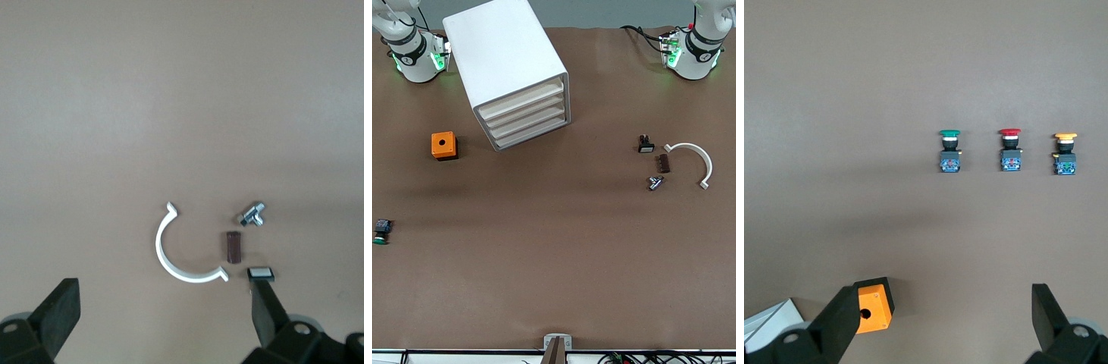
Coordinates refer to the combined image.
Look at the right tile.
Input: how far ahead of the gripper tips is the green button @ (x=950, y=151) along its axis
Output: 0.391m
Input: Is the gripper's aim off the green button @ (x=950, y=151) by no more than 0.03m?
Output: no
